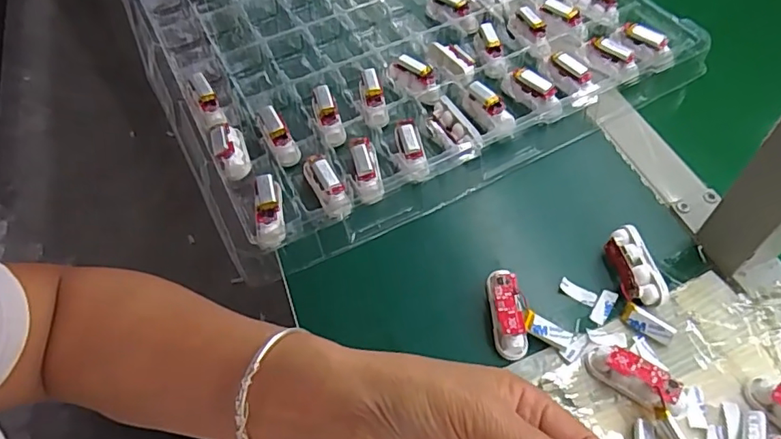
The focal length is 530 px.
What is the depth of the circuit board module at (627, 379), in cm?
33.2
